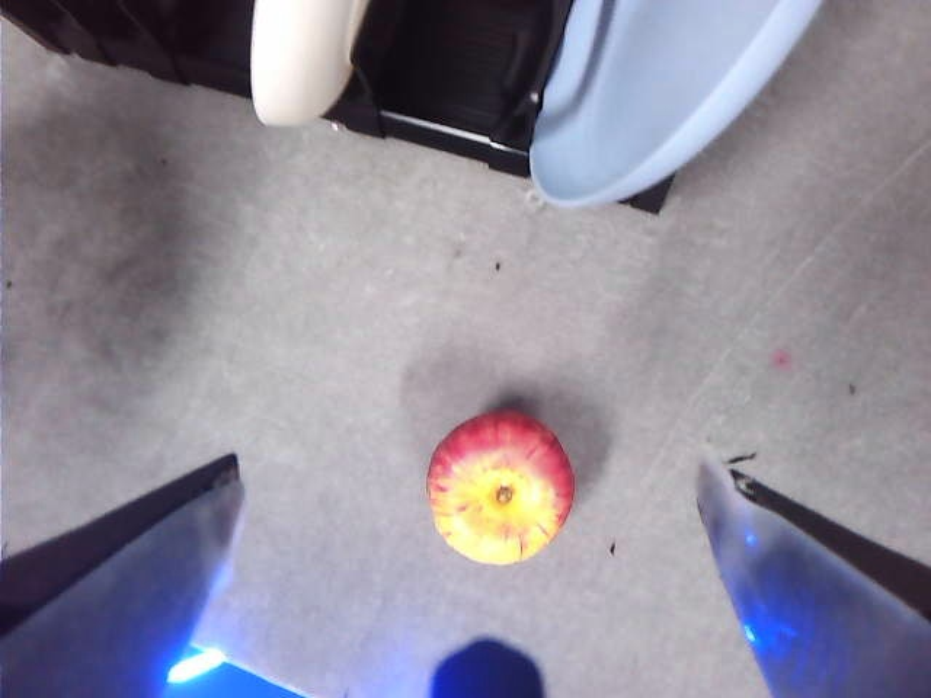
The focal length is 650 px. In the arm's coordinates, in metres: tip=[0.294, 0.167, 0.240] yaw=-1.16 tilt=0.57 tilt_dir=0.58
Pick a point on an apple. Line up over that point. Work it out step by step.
Apple: at (499, 476)
Going straight down, the gripper lands at: (513, 473)
Error right in the picture ≈ -0.006 m
Error up in the picture ≈ -0.002 m
Picture right, in the arm's axes = (cos(yaw), sin(yaw)) = (cos(-1.16), sin(-1.16)) = (0.399, -0.917)
Picture up, in the arm's axes = (-sin(yaw), cos(yaw)) = (0.917, 0.399)
Move = error right × picture right + error up × picture up = -0.006 × (0.399, -0.917) + (-0.002) × (0.917, 0.399) = (-0.004, 0.005) m
Target = tip + move = (0.294, 0.167) + (-0.004, 0.005) = (0.290, 0.172) m
Distance to move = √((-0.004)² + 0.005²) = 0.006 m
Already lined up (within 0.02 m)? 0.006 < 0.02, so yes
